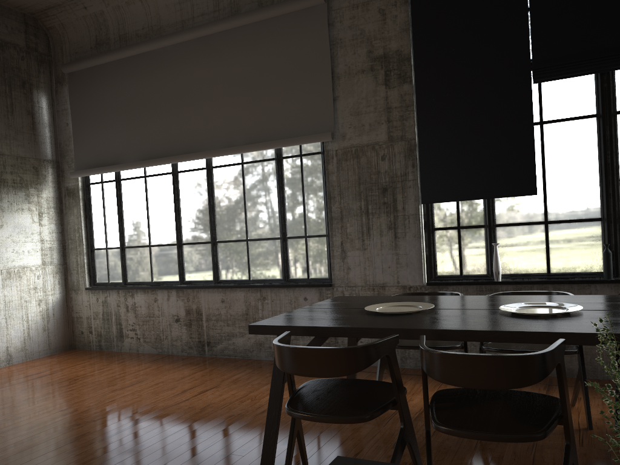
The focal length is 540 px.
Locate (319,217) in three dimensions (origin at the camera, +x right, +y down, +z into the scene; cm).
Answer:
(13, -41, 676)

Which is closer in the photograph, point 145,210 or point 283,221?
point 283,221

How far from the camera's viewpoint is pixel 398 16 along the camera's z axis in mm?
6086

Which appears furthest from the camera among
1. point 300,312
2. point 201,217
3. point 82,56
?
point 82,56

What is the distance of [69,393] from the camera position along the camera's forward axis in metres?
6.01

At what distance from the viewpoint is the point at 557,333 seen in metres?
2.93

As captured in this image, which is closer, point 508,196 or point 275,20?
point 508,196

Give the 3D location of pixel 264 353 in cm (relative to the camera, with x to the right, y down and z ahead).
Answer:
(-60, 138, 710)

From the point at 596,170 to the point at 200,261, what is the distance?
5.06 m

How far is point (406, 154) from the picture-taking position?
20.1 ft

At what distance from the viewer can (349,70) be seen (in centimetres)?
638

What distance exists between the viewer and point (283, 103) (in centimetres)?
675

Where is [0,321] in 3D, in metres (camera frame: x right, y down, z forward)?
(-4.41, 1.02, 7.64)

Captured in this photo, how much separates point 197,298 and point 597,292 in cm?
498

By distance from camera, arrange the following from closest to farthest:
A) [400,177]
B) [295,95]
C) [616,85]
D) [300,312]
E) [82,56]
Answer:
1. [300,312]
2. [616,85]
3. [400,177]
4. [295,95]
5. [82,56]

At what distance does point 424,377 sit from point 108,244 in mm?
6592

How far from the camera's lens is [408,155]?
20.1ft

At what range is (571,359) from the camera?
547 cm

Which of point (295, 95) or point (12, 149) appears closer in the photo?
point (295, 95)

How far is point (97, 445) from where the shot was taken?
439 centimetres

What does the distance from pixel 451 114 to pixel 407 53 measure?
88cm

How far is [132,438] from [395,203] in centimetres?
368

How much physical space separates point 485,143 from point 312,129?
206cm
